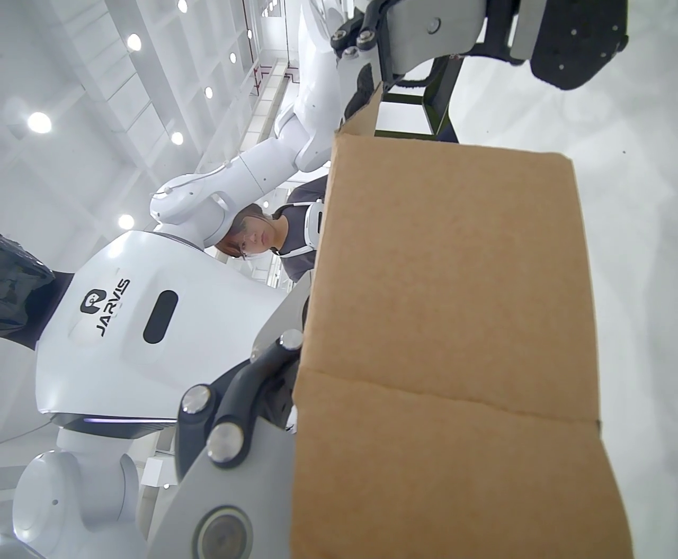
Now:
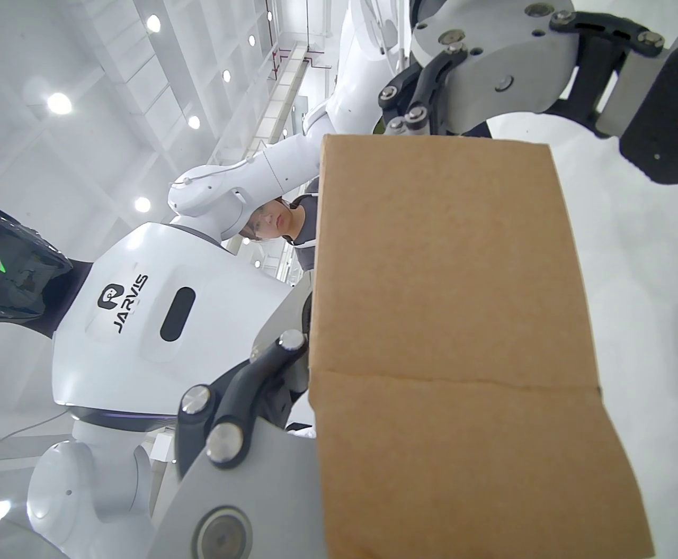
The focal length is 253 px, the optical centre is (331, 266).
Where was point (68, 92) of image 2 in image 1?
[48, 112]
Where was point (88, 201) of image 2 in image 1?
[69, 220]
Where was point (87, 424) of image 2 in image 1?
[72, 432]
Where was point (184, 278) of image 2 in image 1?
[166, 281]
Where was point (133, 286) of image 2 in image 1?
[115, 290]
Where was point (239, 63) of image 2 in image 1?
[221, 80]
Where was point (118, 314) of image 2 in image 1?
[101, 318]
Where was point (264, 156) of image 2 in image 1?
[241, 160]
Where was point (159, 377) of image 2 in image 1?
[143, 379]
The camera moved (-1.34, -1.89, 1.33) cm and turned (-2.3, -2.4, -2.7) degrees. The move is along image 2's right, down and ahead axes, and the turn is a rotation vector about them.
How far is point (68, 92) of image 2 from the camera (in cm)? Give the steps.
Match in image 1: (48, 112)
Lens distortion: too large to triangulate
Depth by eye ≈ 309.7 cm
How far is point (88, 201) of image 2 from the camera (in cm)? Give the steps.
Match in image 1: (69, 220)
Lens distortion: too large to triangulate
Depth by eye ≈ 358.0 cm
